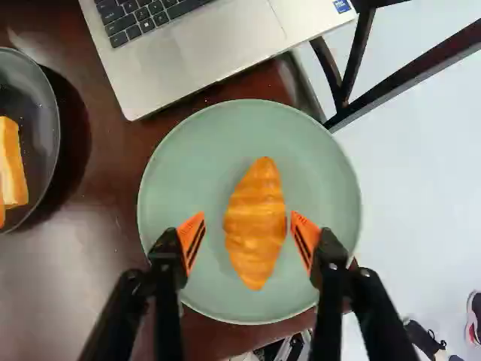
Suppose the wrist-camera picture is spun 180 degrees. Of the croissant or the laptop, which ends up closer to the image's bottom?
the laptop

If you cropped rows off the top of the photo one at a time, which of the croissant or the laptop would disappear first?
the laptop

